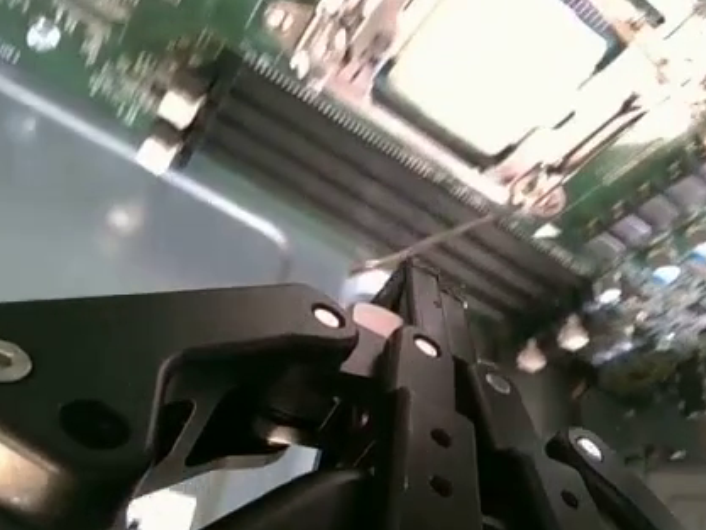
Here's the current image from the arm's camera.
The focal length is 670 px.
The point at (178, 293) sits 0.10 m from the camera.
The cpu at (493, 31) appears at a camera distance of 0.16 m.
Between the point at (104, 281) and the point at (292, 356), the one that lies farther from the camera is the point at (104, 281).
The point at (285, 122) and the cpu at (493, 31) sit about 0.07 m from each other.
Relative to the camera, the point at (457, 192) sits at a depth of 0.21 m.
